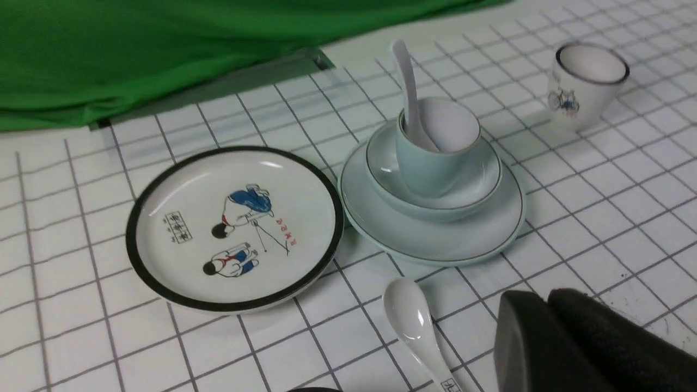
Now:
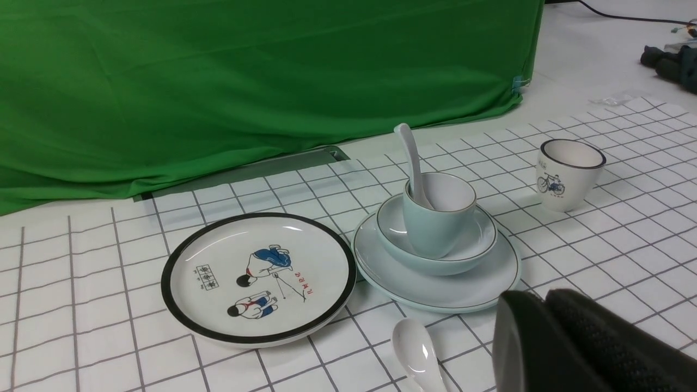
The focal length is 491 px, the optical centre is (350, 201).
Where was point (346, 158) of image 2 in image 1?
[331, 65]
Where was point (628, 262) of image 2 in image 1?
[641, 194]
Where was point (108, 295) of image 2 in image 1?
[70, 251]
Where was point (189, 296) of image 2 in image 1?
[158, 254]
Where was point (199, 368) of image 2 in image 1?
[176, 336]
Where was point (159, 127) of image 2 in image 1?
[108, 38]
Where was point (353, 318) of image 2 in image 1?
[341, 271]
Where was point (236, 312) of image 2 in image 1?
[213, 270]
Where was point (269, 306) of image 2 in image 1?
[249, 261]
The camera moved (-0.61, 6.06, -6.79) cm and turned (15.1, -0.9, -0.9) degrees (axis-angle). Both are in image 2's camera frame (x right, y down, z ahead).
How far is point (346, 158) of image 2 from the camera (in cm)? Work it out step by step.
Same point in image 1: (331, 65)
Lens distortion: small
Without the rotation = (331, 65) rotated by (-15.1, 0.9, 0.9) degrees = (340, 198)
Shift in y = 198 − 158 = 40 px
Pixels from centre = 198 − 201 = -3 px
Depth = (focal length × move down − pixels from centre × move ahead) ÷ shift = (491 × 6.06 − (-3) × (-6.79)) ÷ 40 = (2975.46 − 20.37) ÷ 40 = 2955.09 ÷ 40 = 73.9 cm
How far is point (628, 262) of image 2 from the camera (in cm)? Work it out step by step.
Same point in image 1: (641, 194)
Lens distortion: small
Without the rotation = (641, 194) rotated by (-15.1, 0.9, 0.9) degrees = (661, 332)
Shift in y = 332 − 262 = 70 px
Pixels from centre = 332 − 201 = 131 px
Depth = (focal length × move down − pixels from centre × move ahead) ÷ shift = (491 × 6.06 − 131 × (-6.79)) ÷ 70 = (2975.46 − (-889.49)) ÷ 70 = 3864.95 ÷ 70 = 55.2 cm
